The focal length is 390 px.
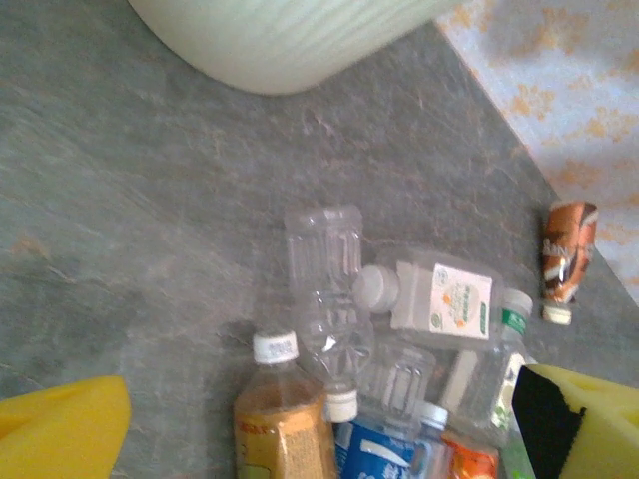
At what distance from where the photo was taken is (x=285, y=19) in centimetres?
21.5

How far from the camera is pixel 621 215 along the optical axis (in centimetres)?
57.9

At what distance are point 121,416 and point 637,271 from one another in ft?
2.707

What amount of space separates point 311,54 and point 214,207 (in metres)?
0.126

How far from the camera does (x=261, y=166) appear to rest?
317 millimetres

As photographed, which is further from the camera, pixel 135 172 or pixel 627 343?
pixel 627 343

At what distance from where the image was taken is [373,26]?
220 millimetres

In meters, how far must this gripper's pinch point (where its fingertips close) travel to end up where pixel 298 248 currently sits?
0.196

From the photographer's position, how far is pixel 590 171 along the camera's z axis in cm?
54.0

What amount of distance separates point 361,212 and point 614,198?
430 millimetres

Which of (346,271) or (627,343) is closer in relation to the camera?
(346,271)

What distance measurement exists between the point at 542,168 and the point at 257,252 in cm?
47.4

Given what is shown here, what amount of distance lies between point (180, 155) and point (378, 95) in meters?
0.216

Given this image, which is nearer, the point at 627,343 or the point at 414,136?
the point at 414,136

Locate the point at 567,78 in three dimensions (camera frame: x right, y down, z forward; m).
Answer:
(0.293, -0.188, 0.450)

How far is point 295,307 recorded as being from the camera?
0.293 m

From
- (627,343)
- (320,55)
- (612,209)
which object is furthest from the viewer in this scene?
(627,343)

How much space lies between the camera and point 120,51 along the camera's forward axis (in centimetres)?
26.4

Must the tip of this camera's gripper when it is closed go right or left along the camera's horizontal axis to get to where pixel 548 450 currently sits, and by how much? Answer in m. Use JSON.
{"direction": "right", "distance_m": 0.047}

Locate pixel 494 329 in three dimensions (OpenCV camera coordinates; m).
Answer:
(0.178, 0.088, 0.386)

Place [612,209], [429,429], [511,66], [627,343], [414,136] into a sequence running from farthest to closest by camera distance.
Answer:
[627,343]
[612,209]
[511,66]
[414,136]
[429,429]

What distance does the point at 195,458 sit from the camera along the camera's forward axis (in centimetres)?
27.2

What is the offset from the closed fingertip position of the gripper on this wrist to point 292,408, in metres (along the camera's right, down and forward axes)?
(-0.016, 0.072, 0.156)

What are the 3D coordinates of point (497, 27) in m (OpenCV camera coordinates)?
(0.206, -0.240, 0.437)

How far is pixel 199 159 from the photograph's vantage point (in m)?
0.289

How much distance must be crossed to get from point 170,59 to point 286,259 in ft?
0.567

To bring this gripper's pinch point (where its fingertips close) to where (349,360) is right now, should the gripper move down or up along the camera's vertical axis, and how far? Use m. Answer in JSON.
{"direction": "down", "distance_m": 0.053}
